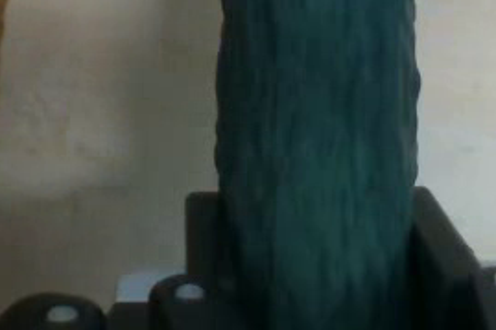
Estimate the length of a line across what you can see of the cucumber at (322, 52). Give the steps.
Actual span: about 3.0 cm
Opposite edges: (220, 49), (416, 55)
Span in the image = sqrt((416 - 220)^2 + (55 - 49)^2) = 196 px
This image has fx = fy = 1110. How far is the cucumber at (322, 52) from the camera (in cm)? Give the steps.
Depth = focal length * actual span / span in the image = 1110 * 3.0 / 196 = 17.0 cm
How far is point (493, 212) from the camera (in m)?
0.242
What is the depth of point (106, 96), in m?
0.251
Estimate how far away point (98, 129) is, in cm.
24.9
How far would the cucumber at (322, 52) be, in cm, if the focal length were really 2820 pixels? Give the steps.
Depth = focal length * actual span / span in the image = 2820 * 3.0 / 196 = 43.2 cm
